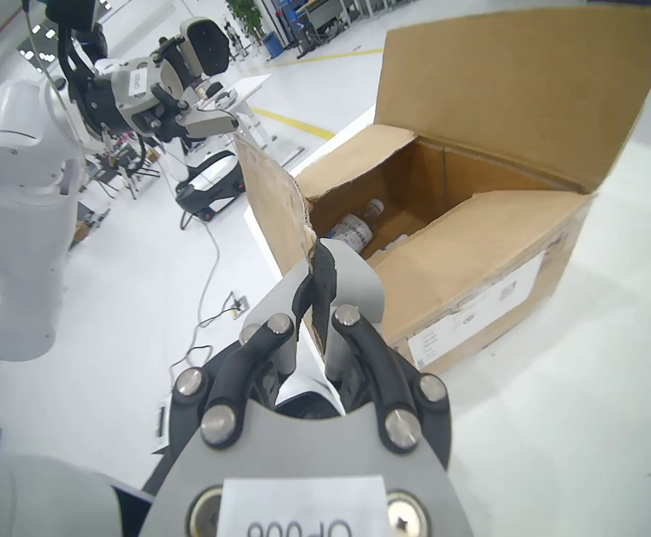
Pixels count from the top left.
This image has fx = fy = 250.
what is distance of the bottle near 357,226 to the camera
about 376 millimetres
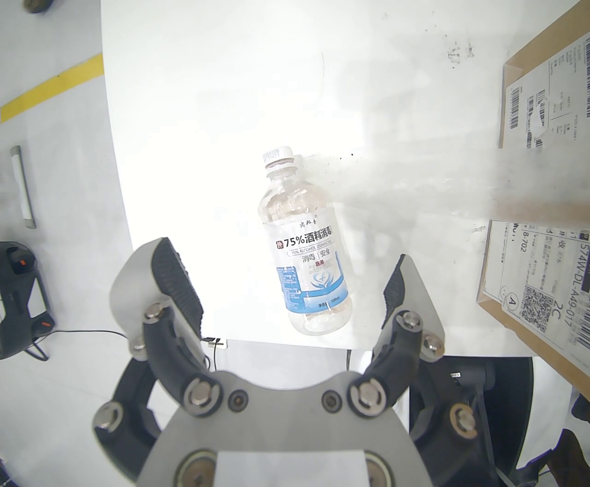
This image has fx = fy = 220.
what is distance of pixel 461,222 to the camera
about 216 millimetres
